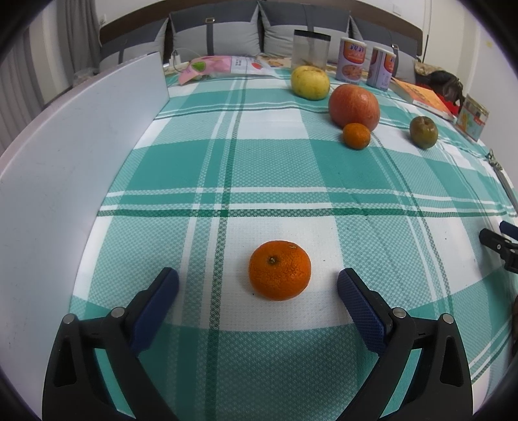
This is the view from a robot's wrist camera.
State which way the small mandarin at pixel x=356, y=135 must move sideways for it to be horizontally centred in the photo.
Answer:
left
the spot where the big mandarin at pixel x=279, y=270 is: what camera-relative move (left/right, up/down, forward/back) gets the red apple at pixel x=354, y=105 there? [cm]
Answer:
left 9.9 / down 14.9 / back 8.9
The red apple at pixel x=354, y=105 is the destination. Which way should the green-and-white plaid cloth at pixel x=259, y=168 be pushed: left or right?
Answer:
right
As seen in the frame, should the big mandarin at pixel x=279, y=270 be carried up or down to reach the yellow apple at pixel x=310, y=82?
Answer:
up
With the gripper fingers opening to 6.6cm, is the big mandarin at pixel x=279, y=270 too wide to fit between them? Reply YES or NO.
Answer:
NO
